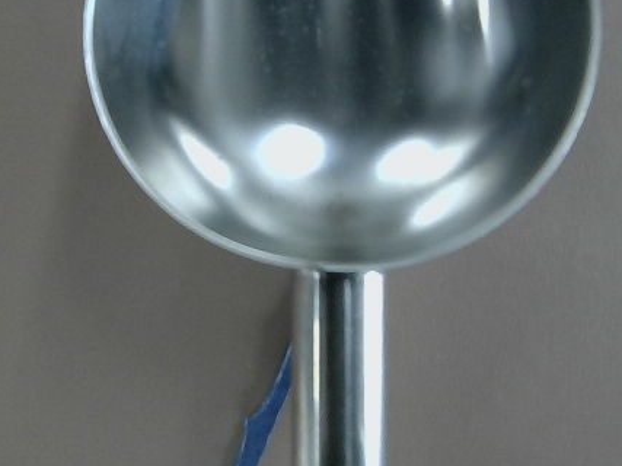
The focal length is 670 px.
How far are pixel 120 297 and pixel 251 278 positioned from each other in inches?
1.82

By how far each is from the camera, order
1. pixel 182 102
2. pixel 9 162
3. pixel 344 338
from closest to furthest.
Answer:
pixel 344 338 → pixel 182 102 → pixel 9 162

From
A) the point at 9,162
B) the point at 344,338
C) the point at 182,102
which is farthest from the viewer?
the point at 9,162

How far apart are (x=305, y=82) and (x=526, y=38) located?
50 millimetres

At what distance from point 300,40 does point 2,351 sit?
0.539 ft

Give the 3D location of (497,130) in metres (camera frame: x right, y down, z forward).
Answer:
(0.040, -0.022, 0.145)

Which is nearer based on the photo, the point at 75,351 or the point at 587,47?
the point at 587,47

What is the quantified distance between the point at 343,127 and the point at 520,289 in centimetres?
11.8

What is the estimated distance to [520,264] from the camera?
23.1cm

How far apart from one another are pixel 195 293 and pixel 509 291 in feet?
0.347

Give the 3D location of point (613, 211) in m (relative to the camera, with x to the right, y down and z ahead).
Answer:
(0.101, -0.007, 0.230)

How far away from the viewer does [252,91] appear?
0.454 feet

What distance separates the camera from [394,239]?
5.42 inches

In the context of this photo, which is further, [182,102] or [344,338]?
[182,102]

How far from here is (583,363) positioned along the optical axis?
232mm

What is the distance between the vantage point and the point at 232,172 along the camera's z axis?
5.43 inches

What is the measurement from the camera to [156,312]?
0.763 feet

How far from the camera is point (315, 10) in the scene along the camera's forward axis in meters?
0.139

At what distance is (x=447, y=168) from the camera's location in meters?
0.143

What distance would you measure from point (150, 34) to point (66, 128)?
10.7 centimetres

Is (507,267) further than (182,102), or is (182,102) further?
(507,267)

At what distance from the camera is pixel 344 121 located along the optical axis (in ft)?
0.462

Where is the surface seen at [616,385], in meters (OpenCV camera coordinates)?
(0.101, 0.050, 0.233)
